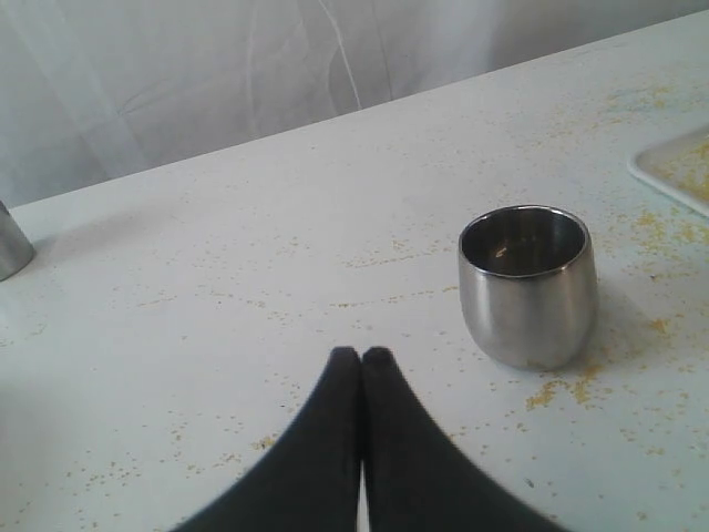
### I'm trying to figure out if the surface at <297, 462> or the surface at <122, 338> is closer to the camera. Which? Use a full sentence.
Between the surface at <122, 338> and the surface at <297, 462>, the nearer to the camera turns out to be the surface at <297, 462>.

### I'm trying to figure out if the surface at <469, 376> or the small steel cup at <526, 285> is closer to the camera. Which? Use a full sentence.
Between the small steel cup at <526, 285> and the surface at <469, 376>, the nearer to the camera turns out to be the small steel cup at <526, 285>.

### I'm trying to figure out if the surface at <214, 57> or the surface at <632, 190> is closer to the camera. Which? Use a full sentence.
Between the surface at <632, 190> and the surface at <214, 57>, the nearer to the camera turns out to be the surface at <632, 190>.

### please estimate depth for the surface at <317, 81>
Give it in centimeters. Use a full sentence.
The estimated depth of the surface at <317, 81> from the camera is 77.3 centimeters.

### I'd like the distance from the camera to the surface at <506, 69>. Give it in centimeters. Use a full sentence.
From the viewpoint of this photo, the surface at <506, 69> is 71.7 centimeters away.

